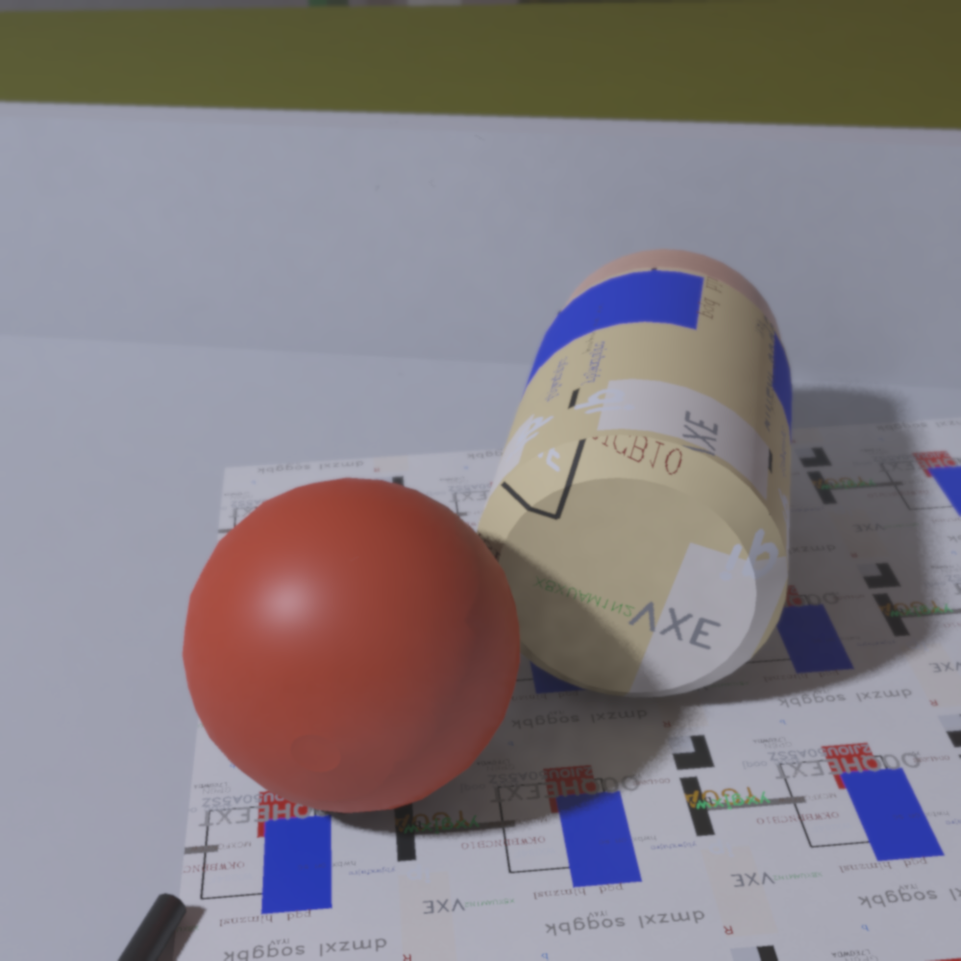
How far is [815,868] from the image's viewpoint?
286 mm

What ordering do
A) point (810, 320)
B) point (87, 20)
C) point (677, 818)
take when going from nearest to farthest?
point (677, 818), point (810, 320), point (87, 20)

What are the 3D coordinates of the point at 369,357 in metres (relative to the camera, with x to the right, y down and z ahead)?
(-0.034, -0.038, 0.477)

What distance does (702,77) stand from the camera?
28.91 inches

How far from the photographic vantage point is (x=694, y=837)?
294 millimetres

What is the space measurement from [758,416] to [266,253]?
0.636 feet

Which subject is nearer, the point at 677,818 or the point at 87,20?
the point at 677,818

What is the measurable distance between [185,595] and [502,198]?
0.152 m

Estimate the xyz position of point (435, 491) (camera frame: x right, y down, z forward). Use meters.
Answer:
(-0.012, 0.003, 0.406)

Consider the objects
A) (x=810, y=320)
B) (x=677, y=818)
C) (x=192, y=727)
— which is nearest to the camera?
(x=677, y=818)

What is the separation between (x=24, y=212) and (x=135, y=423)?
0.271 feet

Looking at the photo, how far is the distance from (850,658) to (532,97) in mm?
435

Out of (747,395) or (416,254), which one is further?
(416,254)

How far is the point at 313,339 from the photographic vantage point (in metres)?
0.478

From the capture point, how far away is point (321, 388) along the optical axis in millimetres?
459

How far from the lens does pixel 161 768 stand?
0.315m

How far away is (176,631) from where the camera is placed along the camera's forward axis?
1.168ft

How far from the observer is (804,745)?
1.036ft

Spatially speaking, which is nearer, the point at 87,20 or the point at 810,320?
the point at 810,320

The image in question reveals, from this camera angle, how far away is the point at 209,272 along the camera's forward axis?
0.473 m

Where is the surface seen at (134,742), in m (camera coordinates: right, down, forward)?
(-0.072, 0.055, 0.323)

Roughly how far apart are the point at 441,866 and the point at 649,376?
10.7 cm

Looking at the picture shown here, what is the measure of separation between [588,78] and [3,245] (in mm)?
346
